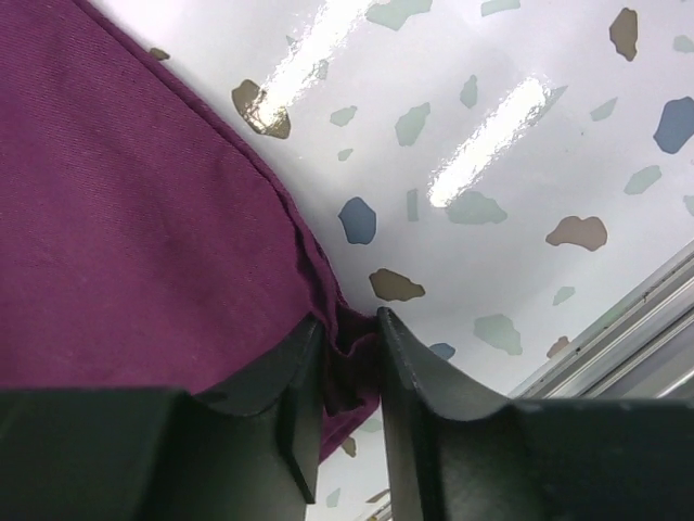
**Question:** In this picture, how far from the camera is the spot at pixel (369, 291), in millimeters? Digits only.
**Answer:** 147

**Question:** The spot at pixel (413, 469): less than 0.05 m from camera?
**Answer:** no

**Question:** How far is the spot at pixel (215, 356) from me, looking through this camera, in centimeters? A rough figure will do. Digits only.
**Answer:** 15

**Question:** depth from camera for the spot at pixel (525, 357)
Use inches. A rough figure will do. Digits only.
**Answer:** 6

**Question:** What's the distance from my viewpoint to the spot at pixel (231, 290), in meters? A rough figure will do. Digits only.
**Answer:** 0.14

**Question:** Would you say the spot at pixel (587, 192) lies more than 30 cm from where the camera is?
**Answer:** no

